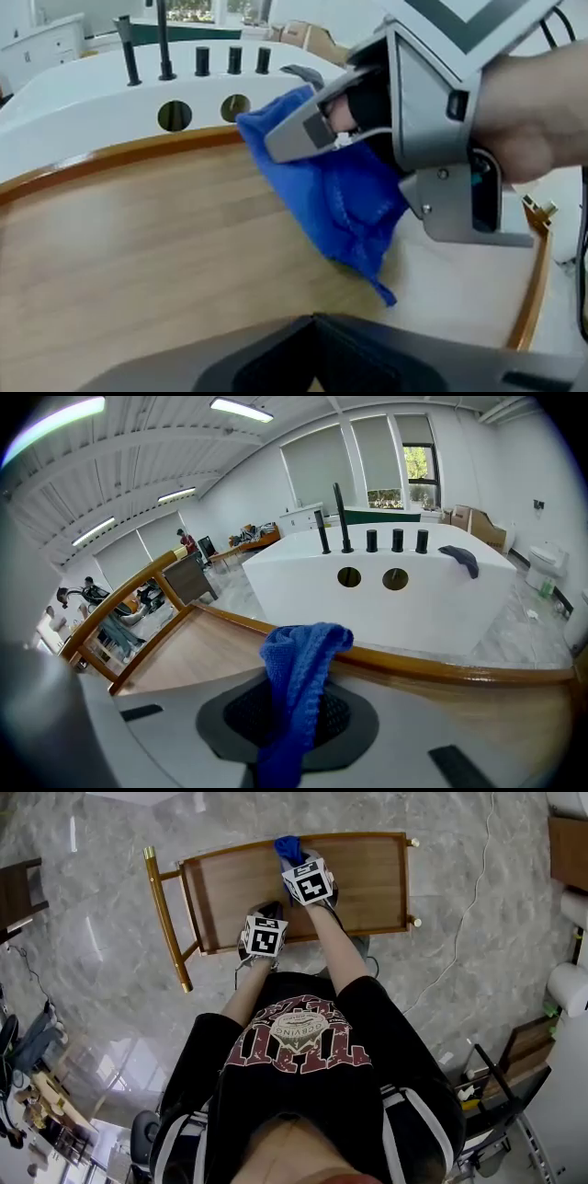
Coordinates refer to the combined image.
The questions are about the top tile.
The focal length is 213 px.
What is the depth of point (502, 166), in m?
0.099
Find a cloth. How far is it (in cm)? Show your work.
Location: (341, 201)
Edges: (300, 225), (372, 152)
Size in the image = sqrt((372 - 300)^2 + (225 - 152)^2) = 103 px
Physical size ≈ 7.0 cm
Distance = focal length * physical size / size in the image = 213 * 7.0 / 103 = 14.5 cm
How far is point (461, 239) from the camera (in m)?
0.116
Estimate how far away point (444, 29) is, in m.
0.067
